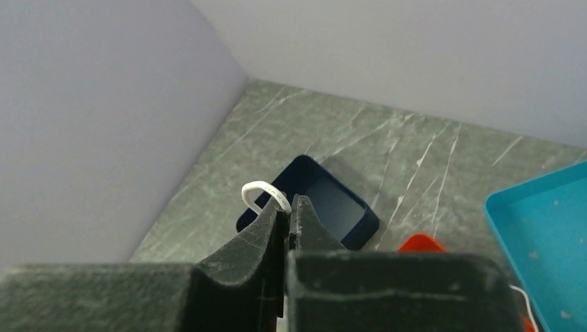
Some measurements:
closer to camera (the spot at pixel (513, 155) vs the spot at pixel (272, 67)) = The spot at pixel (513, 155)
the spot at pixel (584, 197) camera depth = 444 mm
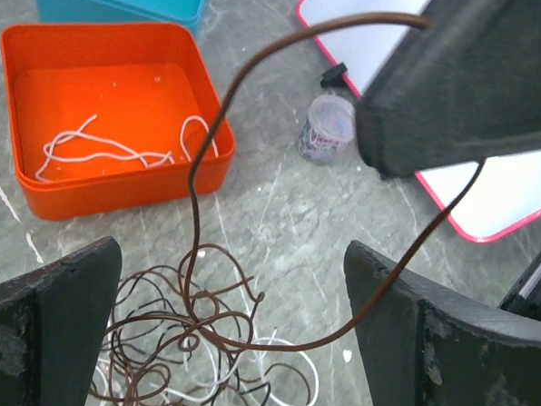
closer to camera (the spot at pixel (122, 5) vs the spot at pixel (393, 279)) = The spot at pixel (393, 279)
the spot at pixel (486, 361) camera depth = 64 mm
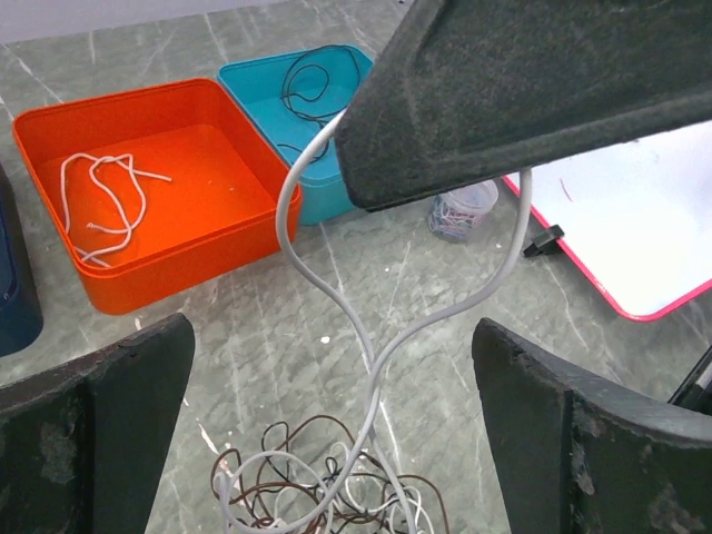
closer to camera (the spot at pixel (243, 97) vs the spot at pixel (108, 109)) = The spot at pixel (108, 109)
the spot at pixel (276, 185) camera depth = 451 mm
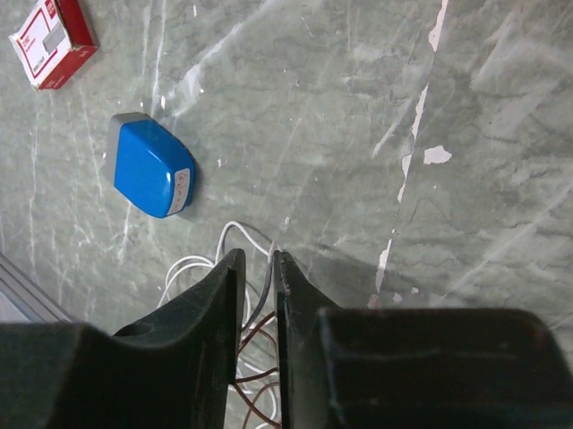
closer to camera (the spot at pixel (299, 137) vs the spot at pixel (382, 64)) = The spot at pixel (382, 64)
the spot at pixel (68, 296) camera depth = 384 mm
